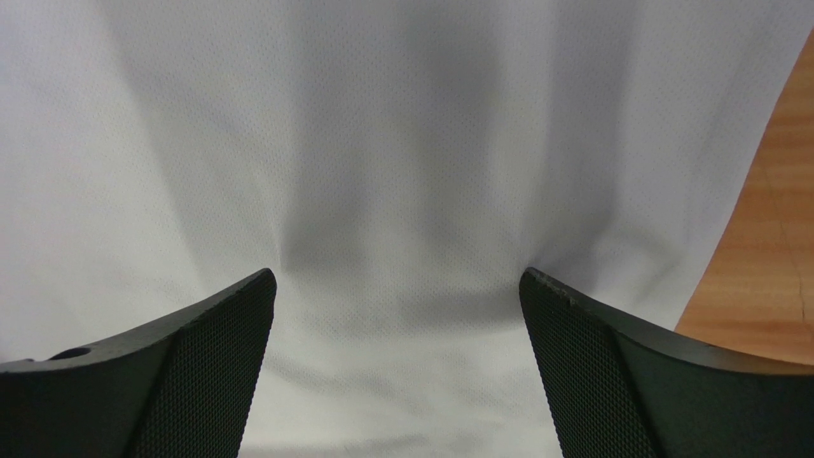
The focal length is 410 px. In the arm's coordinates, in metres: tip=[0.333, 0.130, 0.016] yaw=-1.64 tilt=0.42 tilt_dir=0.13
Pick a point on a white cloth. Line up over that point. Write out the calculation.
White cloth: pixel (394, 148)
Going straight down, the gripper lands at: (401, 268)
Gap right in the picture ≈ -0.001 m
Gap up in the picture ≈ 0.046 m
Picture right, in the arm's axes = (cos(yaw), sin(yaw)) = (cos(-1.64), sin(-1.64)) = (-0.069, -0.998)
Picture up, in the arm's axes = (-sin(yaw), cos(yaw)) = (0.998, -0.069)
Move = gap right · picture right + gap up · picture up = -0.001 · (-0.069, -0.998) + 0.046 · (0.998, -0.069) = (0.046, -0.002) m
Target = tip + move = (0.333, 0.130) + (0.046, -0.002) = (0.379, 0.128) m
Length of the move = √(0.046² + (-0.002)²) = 0.046 m
Already lined up (within 0.02 m)? 0.046 ≥ 0.02, so no
